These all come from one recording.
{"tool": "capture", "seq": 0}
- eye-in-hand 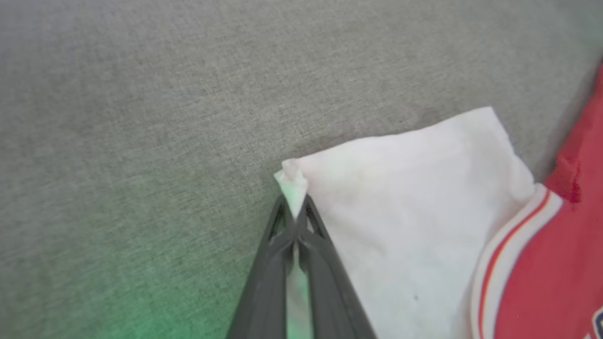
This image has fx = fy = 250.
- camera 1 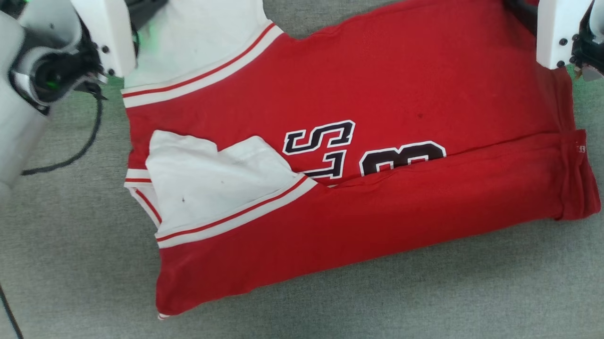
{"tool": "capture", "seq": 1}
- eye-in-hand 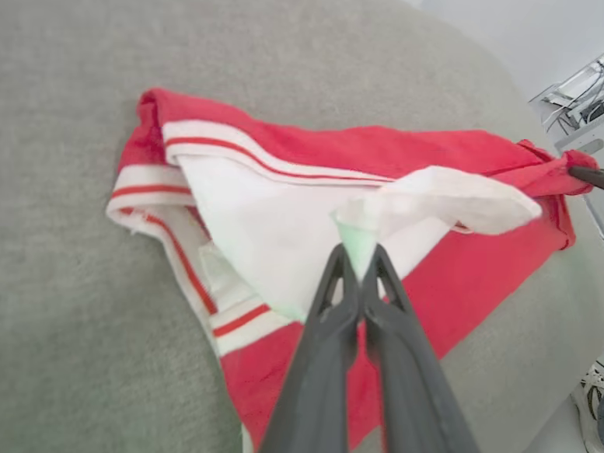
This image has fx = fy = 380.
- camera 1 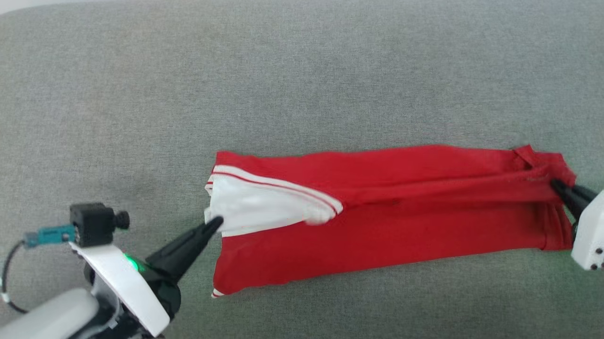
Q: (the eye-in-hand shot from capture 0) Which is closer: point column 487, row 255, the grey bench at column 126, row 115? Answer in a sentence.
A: The nearer one is the grey bench at column 126, row 115.
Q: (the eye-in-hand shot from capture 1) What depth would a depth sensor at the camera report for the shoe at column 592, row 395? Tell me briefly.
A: 82.8 cm, roughly.
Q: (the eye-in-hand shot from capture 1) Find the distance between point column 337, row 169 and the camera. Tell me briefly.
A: Maybe 22.3 cm.
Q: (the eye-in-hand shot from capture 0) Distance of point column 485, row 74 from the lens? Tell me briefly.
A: Around 17.9 cm.
